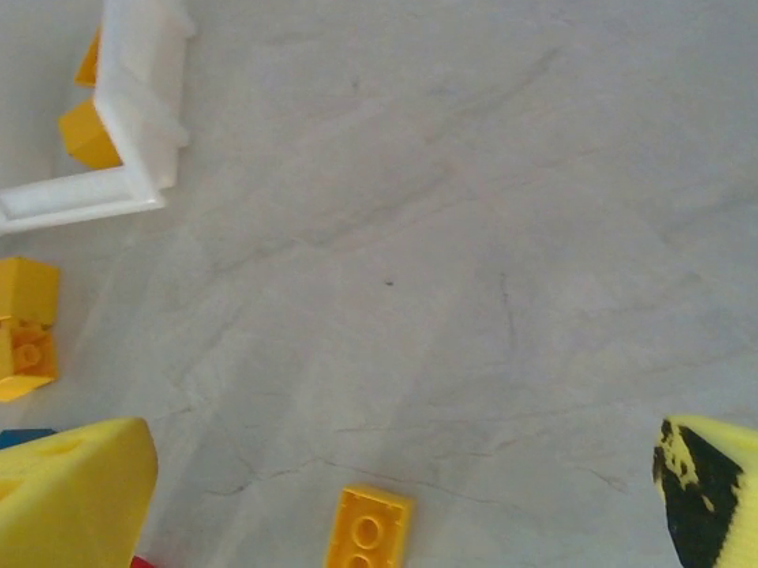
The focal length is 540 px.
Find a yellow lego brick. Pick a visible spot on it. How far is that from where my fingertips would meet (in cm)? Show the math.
Where the fingertips would meet: pixel (403, 444), depth ≈ 9.3 cm
Yellow lego brick: pixel (371, 521), depth ≈ 24.2 cm
Ahead = object depth − fingertip depth = 24.2 − 9.3 = 14.9 cm
Right of the fingertips ≈ -1.2 cm
Down from the fingertips ≈ 9.1 cm
Total distance = √(ahead² + right² + down²) = √(14.9² + (-1.2)² + 9.1²) = 17.5 cm
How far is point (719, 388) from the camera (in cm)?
24.2
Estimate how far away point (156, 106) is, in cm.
32.0
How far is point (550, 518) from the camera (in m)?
0.242
